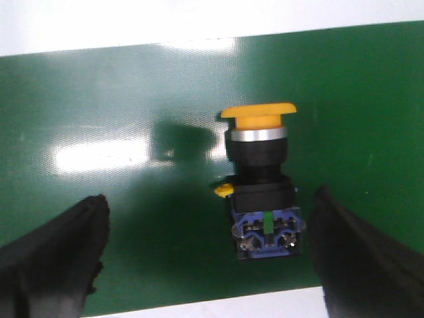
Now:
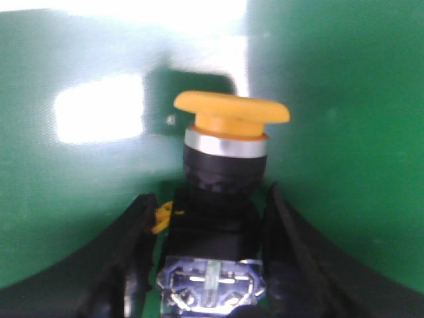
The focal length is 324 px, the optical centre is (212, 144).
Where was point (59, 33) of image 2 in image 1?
[100, 65]
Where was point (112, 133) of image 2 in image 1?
[135, 136]
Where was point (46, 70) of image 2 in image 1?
[89, 91]
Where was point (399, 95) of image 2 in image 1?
[343, 109]
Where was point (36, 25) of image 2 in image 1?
[84, 60]
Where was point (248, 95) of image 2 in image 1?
hidden
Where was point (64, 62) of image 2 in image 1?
[102, 86]
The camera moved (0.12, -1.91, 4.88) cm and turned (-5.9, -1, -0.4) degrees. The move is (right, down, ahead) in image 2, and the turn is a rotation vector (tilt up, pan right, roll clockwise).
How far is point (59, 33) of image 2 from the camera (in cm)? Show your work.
In image 1: (100, 65)
Lens distortion: small
Without the rotation = (100, 65) rotated by (5.9, 1, 0.4) degrees = (104, 28)
Parallax in x = 104 - 59 = 45 px
Pixels from centre = 104 - 212 = -108 px
Depth = (focal length × move right - pixels from centre × move ahead) / parallax = (324 × 0.12 - (-108) × 4.88) / 45 = (38.88 - (-527.04)) / 45 = 565.92 / 45 = 12.6 cm
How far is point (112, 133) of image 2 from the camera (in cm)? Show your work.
In image 1: (135, 136)
Lens distortion: small
Without the rotation = (135, 136) rotated by (5.9, 1, 0.4) degrees = (141, 102)
Parallax in y = 102 - 133 = -31 px
Pixels from centre = 102 - 144 = -42 px
Depth = (focal length × move down - pixels from centre × move ahead) / parallax = (324 × (-1.91) - (-42) × 4.88) / (-31) = (-618.84 - (-204.96)) / (-31) = -413.88 / (-31) = 13.4 cm
